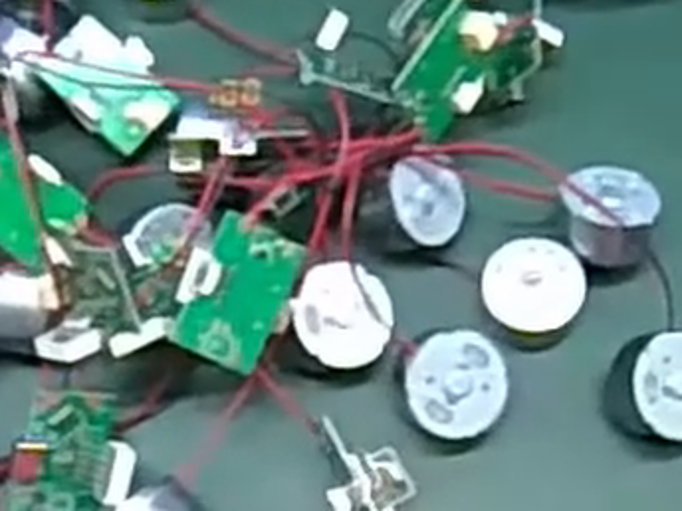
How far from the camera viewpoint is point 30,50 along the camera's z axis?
0.350 m

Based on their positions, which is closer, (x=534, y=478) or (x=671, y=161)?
(x=534, y=478)

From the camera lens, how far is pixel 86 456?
0.324 meters

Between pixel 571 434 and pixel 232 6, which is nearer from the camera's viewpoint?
pixel 571 434

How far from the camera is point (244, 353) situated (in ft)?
1.018

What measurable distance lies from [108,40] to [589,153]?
12.8 cm

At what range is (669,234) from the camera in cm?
38.2

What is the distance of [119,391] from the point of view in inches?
12.84

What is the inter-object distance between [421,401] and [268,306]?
0.131ft

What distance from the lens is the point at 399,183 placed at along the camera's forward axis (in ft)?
1.097

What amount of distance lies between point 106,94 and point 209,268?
0.233 ft

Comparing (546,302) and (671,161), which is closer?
(546,302)

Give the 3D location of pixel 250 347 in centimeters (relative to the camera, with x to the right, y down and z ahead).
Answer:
(-1.9, 2.0, 31.1)

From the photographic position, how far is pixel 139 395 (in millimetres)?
329

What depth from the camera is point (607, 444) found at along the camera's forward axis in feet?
1.082

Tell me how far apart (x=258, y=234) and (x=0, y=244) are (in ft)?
0.194

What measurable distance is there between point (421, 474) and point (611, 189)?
80 millimetres

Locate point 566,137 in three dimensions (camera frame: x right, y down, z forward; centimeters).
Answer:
(5.9, -3.1, 38.5)

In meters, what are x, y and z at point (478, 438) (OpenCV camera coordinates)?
(0.031, 0.042, 0.332)

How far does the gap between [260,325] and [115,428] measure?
4.4cm

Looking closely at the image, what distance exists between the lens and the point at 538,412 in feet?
1.092
